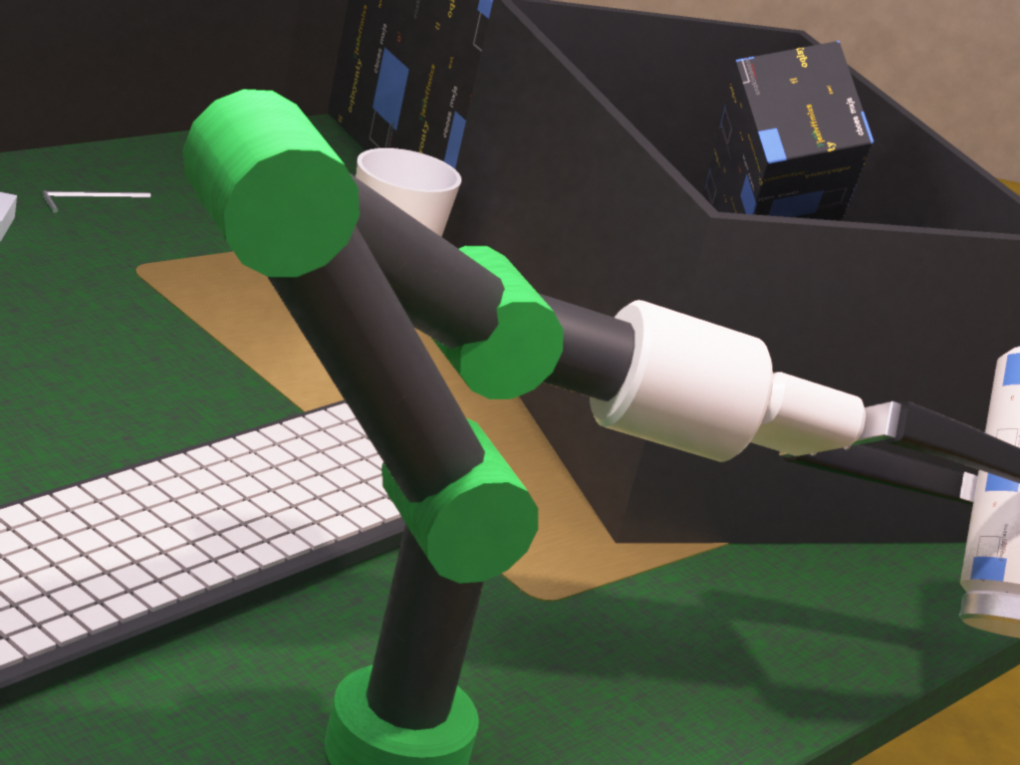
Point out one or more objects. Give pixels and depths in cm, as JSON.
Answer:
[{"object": "hex key", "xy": [90, 194], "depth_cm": 143.6}]

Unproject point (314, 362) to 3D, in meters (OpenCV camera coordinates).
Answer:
(-0.132, -0.014, 1.280)

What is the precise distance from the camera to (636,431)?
0.940m

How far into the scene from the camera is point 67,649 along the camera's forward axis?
92.6 cm

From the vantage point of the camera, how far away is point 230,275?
1.370 meters

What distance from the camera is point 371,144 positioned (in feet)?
5.372

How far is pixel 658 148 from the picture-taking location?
146.8cm

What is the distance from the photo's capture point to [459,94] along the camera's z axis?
4.910ft

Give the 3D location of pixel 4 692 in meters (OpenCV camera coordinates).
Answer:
(-0.240, 0.147, 0.897)

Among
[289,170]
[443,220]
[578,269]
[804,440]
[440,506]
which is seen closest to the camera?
[289,170]

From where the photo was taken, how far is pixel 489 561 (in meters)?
0.851

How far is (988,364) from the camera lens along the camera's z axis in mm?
1186

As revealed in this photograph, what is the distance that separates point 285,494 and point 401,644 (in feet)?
0.762

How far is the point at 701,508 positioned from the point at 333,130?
2.145ft

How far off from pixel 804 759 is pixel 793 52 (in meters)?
0.446

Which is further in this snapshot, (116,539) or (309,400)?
(309,400)

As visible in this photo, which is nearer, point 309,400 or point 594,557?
point 594,557

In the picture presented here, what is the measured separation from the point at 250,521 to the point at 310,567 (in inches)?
1.88
